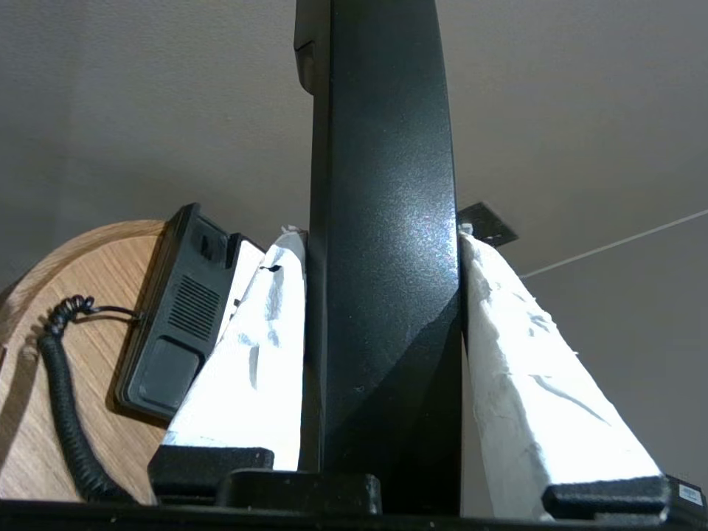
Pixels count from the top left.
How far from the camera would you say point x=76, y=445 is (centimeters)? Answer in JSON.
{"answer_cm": 34.7}
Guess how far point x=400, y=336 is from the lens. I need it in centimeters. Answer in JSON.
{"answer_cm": 9.6}
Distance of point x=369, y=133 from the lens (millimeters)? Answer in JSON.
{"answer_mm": 109}
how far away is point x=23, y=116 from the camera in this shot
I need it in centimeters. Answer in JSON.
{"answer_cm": 45.5}
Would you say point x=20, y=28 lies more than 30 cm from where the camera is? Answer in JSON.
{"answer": true}
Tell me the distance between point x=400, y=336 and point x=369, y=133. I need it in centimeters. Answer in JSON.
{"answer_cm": 4.7}
